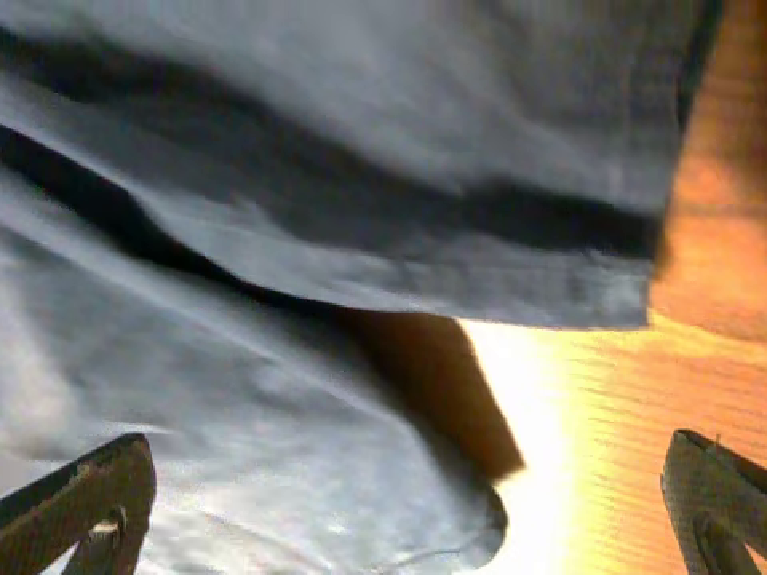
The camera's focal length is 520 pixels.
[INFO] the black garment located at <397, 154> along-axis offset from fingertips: 10.8 cm
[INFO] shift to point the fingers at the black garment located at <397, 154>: Left by 0.3 cm; up by 3.8 cm
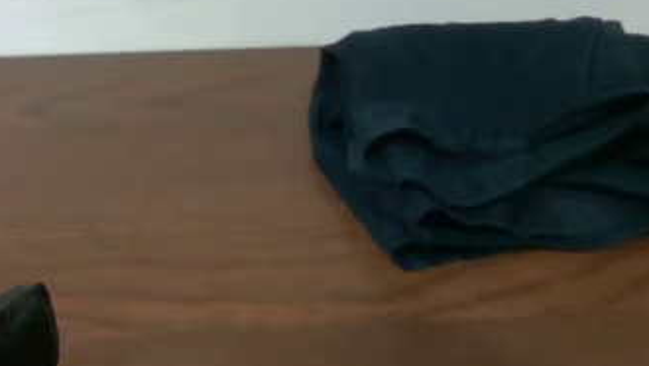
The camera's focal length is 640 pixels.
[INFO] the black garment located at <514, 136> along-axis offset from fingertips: 29.1 cm
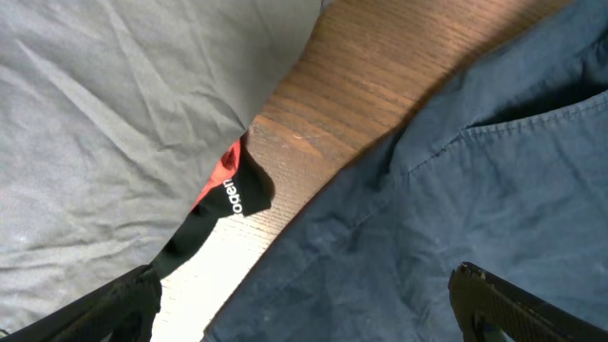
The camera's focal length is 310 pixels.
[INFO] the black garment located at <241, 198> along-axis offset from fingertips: 12.8 cm
